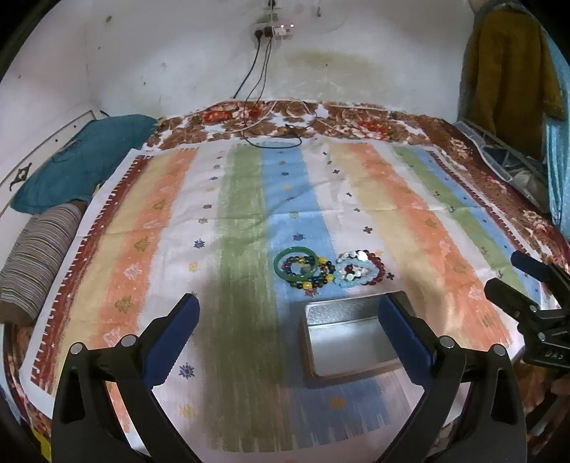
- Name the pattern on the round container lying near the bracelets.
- The container is rectangular and plain white.
- Compare point (348, 243) with point (340, 210): which one is closer to the camera?
- Point (348, 243)
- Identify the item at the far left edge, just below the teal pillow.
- A grey-brown striped pillow
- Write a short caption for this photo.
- Beaded bracelets and a white tray on a bed
- Which is nearer to the camera, would you say: point (106, 268) or point (347, 95)?
- Point (106, 268)
